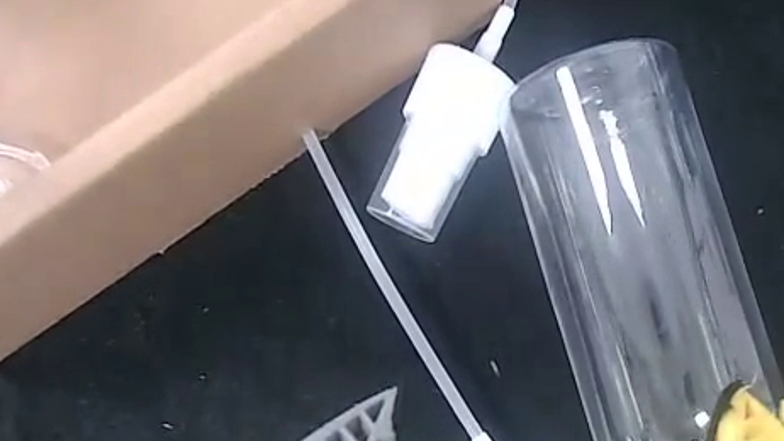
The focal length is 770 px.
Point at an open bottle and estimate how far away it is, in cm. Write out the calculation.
Position in the image: (642, 263)
Edge pixels: (562, 336), (749, 278)
Span in the image = sqrt((749 - 562)**2 + (336 - 278)**2) = 196 px
Actual span ~ 4.2 cm
Distance from the camera = focal length * actual span / span in the image = 770 * 4.2 / 196 = 16.5 cm
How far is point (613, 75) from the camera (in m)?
0.17
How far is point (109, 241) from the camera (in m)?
0.17
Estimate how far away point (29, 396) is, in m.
0.20
